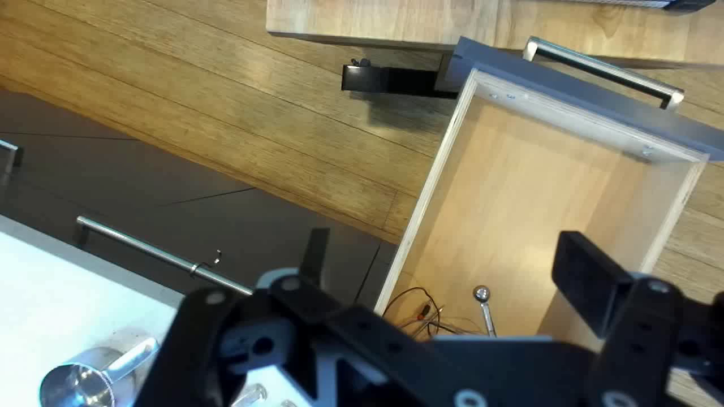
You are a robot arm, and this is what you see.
**Question:** In this image, is point <510, 283> over 1200 millimeters away from the camera?
**Answer:** nope

**Question:** In this image, is point <84, 354> over 200 millimeters away from the camera?
**Answer:** yep

**Question:** In this image, is point <300, 278> over 240 millimeters away from the camera?
**Answer:** nope

**Question:** In this image, is point <78, 30> over 2000 millimeters away from the camera?
**Answer:** nope

